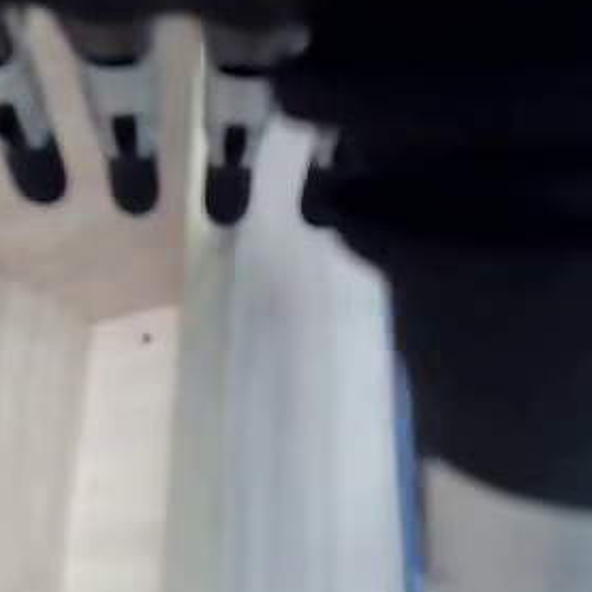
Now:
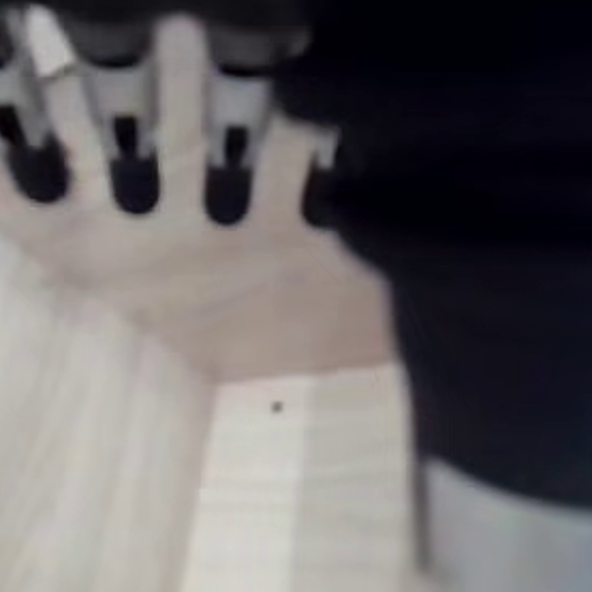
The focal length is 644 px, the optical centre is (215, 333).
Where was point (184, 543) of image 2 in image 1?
[70, 473]
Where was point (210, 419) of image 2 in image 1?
[87, 357]
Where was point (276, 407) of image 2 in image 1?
[146, 338]
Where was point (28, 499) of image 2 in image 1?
out of view
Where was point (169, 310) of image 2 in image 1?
[25, 254]
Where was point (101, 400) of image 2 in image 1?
out of view
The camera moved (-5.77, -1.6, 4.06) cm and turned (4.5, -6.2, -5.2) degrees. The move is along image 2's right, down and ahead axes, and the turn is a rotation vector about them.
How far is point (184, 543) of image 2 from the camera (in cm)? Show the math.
Match in image 1: (70, 473)
Lens distortion: small
Corrected for the turn = (70, 473) rotated by (-4.5, 6.2, 5.2) degrees = (125, 513)
Disparity in x = 125 - 184 = -59 px
Pixels from centre = 125 - 215 = -90 px
Depth = (focal length * move right - pixels from centre * move ahead) / disparity = (644 * (-5.77) - (-90) * 4.06) / (-59) = (-3715.88 - (-365.4)) / (-59) = -3350.48 / (-59) = 56.8 cm
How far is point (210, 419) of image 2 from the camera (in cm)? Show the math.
Match in image 1: (87, 357)
Lens distortion: small
Corrected for the turn = (87, 357) rotated by (-4.5, 6.2, 5.2) degrees = (154, 399)
Disparity in x = 154 - 210 = -56 px
Pixels from centre = 154 - 215 = -61 px
Depth = (focal length * move right - pixels from centre * move ahead) / disparity = (644 * (-5.77) - (-61) * 4.06) / (-56) = (-3715.88 - (-247.66)) / (-56) = -3468.22 / (-56) = 61.9 cm
